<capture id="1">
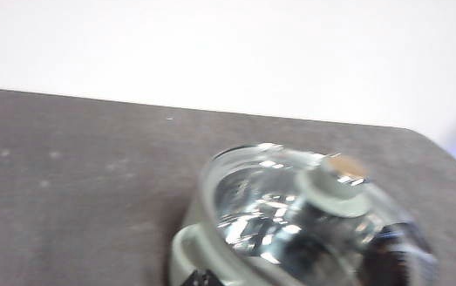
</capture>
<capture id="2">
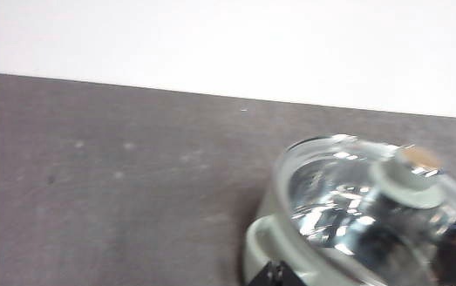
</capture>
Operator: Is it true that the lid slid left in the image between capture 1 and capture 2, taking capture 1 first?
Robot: no
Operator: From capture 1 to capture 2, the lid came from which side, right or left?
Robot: left
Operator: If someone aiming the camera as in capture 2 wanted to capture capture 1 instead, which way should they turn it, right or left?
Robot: right
